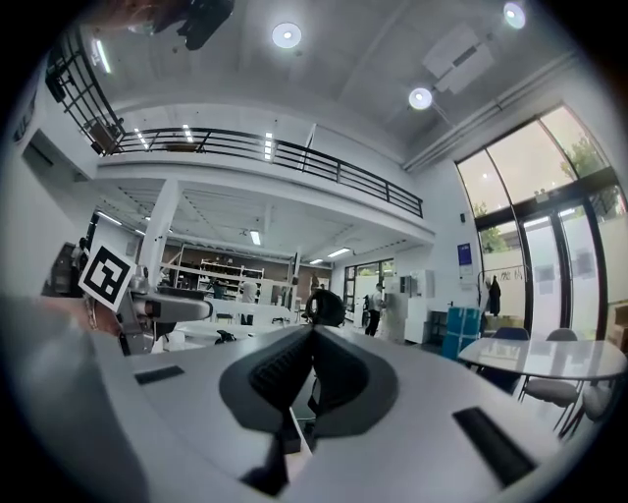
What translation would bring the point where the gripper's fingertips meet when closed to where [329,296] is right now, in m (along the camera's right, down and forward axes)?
(0.071, 0.160, 0.597)

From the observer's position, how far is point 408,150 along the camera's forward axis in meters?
3.977

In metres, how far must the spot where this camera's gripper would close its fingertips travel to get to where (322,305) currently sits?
0.648

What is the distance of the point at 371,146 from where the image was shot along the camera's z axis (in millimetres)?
3556

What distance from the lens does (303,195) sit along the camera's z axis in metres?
2.208

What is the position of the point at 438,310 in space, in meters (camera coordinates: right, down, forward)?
(2.890, 1.384, 2.781)

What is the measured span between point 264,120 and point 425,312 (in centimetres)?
744.0

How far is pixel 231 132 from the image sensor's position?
2.148 metres

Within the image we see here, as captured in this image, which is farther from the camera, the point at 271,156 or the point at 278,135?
the point at 278,135

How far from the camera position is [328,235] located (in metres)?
4.259

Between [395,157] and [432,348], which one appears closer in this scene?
[432,348]

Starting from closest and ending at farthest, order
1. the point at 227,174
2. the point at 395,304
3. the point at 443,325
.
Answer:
the point at 227,174, the point at 443,325, the point at 395,304

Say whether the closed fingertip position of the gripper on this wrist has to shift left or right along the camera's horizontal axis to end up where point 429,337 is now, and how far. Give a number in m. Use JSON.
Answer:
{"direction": "right", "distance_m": 2.663}

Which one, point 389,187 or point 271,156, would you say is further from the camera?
point 389,187

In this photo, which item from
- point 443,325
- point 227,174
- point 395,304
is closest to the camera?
point 227,174

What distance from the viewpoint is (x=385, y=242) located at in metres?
4.468

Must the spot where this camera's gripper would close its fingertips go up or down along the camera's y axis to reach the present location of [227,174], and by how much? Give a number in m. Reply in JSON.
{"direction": "up", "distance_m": 1.220}

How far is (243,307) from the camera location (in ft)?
6.683

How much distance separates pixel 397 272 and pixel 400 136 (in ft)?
14.711

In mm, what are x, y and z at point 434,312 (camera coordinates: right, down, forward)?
(2853, 1460, 2867)

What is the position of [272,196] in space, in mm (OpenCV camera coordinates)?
(-660, -837, 2098)

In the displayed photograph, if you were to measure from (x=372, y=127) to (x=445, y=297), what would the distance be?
507.0 cm

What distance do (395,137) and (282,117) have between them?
383.5cm

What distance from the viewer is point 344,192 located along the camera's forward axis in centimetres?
239.5

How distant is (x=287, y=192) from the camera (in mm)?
2131

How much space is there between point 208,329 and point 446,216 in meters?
5.422

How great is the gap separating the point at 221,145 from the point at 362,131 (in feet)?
11.736
